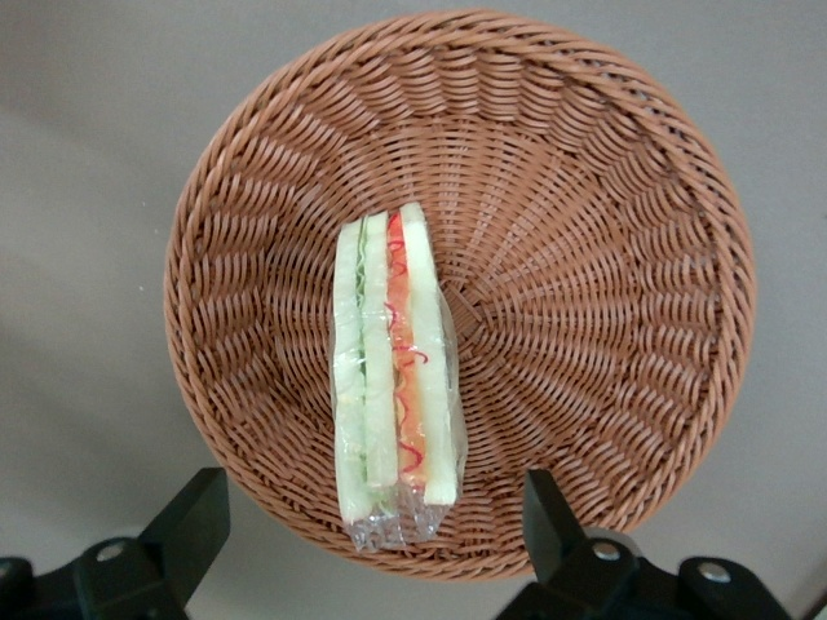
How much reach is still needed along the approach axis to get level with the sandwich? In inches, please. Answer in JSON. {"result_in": 2.2}
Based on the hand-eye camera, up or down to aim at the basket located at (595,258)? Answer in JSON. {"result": "up"}
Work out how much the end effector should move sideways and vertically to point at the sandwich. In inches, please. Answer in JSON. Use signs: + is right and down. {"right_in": 0.0, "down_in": -0.8}
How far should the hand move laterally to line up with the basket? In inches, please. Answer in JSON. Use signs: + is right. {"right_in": 4.3}
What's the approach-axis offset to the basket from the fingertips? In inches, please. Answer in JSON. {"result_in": 4.8}
